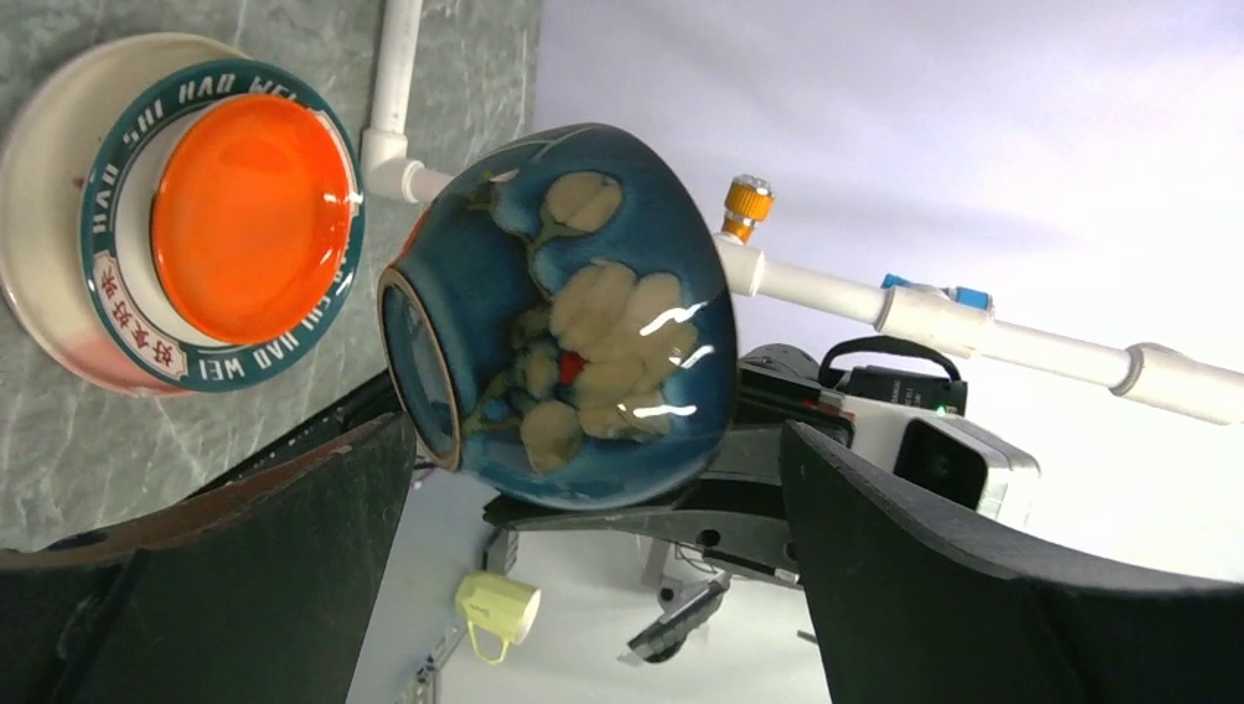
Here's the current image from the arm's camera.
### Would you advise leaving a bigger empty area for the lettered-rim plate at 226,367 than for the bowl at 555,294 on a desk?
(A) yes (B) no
A

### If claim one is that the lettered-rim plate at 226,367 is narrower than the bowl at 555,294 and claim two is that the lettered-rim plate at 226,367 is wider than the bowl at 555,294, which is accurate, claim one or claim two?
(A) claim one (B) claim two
B

